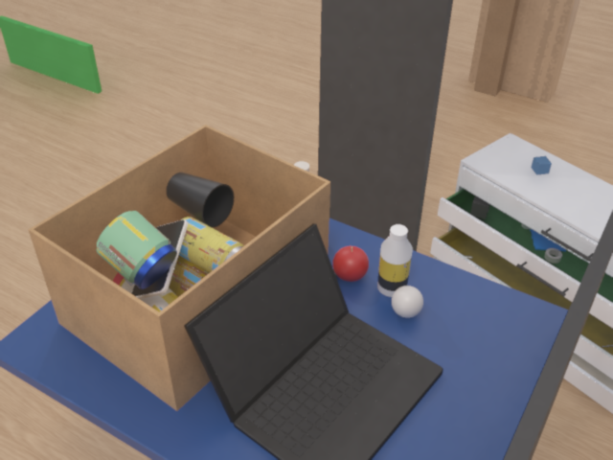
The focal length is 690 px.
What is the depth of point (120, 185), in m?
1.215
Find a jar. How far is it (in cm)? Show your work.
Pixel: (136, 249)
Edges: (109, 224), (163, 273)
Size in the image = √((163 - 109)² + (273 - 224)²) = 73 px
True size ≈ 11.3 cm
Depth = focal length × true size / size in the image = 690 × 11.3 / 73 = 106.8 cm
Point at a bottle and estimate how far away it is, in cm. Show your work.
Pixel: (395, 261)
Edges: (380, 258), (409, 262)
Size in the image = √((409 - 380)² + (262 - 258)²) = 29 px
True size ≈ 5.3 cm
Depth = focal length × true size / size in the image = 690 × 5.3 / 29 = 126.1 cm
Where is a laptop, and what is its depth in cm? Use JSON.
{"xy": [306, 361], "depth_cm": 116.2}
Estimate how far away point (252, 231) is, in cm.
141.9
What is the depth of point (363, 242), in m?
1.413
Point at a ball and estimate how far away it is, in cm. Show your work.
Pixel: (407, 301)
Edges: (392, 301), (422, 301)
Size in the image = 422 - 392 = 30 px
True size ≈ 5.4 cm
Depth = focal length × true size / size in the image = 690 × 5.4 / 30 = 124.2 cm
